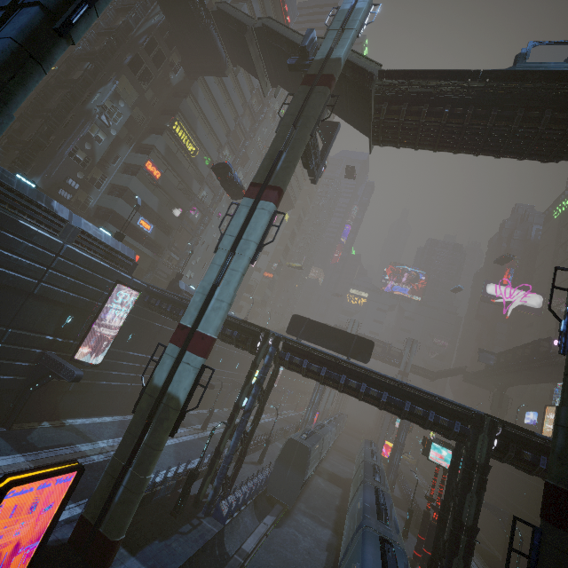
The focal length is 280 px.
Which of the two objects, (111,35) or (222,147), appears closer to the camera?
(111,35)

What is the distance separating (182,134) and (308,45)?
20916 mm

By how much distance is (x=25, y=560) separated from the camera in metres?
8.73

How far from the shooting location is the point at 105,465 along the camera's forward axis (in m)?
18.6

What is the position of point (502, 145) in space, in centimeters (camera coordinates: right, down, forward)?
(1391, -878, 1806)

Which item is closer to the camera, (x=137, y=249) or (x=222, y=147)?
(x=137, y=249)

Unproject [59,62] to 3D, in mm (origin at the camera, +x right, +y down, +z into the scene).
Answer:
(-26335, -26022, 33375)

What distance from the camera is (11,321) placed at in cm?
1730

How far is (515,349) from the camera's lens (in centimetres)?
4669

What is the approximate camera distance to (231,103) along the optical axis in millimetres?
42594

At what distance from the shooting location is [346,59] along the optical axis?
20.0m

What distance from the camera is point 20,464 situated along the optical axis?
15.5 metres

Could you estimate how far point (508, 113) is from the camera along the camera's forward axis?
16.9 meters

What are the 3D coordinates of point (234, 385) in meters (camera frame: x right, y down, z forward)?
(-7.89, 16.28, 45.50)

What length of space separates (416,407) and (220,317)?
501 inches

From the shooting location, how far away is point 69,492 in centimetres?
915

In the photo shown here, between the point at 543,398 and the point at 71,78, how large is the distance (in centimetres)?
9747

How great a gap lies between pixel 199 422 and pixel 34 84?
36.1 m

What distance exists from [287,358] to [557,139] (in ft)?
69.2

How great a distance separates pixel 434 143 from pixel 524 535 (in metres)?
40.9

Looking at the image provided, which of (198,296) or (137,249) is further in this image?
(137,249)

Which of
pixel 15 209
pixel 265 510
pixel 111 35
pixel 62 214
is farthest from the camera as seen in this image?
pixel 111 35

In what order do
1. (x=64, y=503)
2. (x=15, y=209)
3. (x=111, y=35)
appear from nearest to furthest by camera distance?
(x=64, y=503) → (x=15, y=209) → (x=111, y=35)
